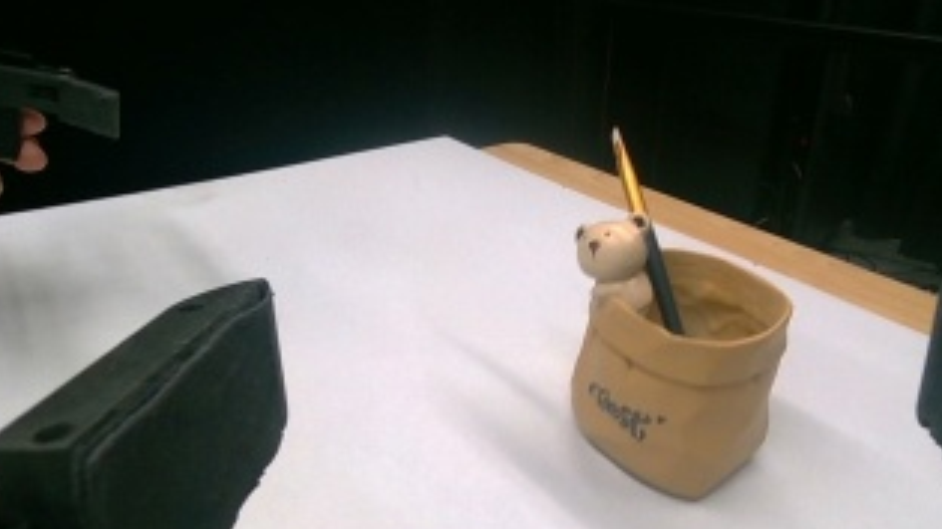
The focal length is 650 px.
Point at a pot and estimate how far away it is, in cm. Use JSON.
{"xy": [677, 384], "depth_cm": 23.9}
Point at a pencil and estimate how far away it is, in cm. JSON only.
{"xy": [662, 282], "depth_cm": 27.7}
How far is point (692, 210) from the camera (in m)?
0.60
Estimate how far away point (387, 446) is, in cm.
28.7
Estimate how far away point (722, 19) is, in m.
1.24
